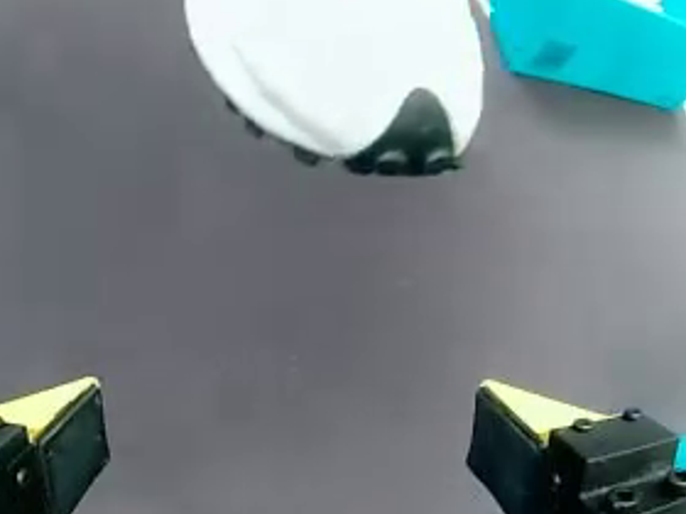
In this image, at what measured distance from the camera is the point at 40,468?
77 mm

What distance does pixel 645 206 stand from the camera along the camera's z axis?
1.647ft

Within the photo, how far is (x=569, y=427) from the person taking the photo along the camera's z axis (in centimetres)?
8.5

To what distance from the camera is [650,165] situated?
53.3 cm

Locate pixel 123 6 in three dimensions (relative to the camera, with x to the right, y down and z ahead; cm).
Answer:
(-21.3, -24.5, 43.0)

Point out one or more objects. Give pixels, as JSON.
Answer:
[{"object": "sneaker", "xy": [339, 6]}]

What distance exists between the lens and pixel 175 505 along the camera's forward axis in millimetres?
290

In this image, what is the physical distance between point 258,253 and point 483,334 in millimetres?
184

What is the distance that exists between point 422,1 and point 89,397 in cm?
14.9

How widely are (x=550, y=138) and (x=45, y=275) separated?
482 mm

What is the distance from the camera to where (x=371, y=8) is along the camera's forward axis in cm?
14.7

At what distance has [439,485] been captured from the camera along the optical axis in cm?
33.8

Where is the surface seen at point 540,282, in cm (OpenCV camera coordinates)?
(17.1, 2.5, 42.4)

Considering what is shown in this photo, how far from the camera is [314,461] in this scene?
32.4 centimetres

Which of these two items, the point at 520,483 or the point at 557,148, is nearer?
the point at 520,483

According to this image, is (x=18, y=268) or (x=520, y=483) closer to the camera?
(x=520, y=483)

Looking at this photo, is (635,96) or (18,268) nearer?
(18,268)

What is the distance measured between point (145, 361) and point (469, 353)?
0.234 metres
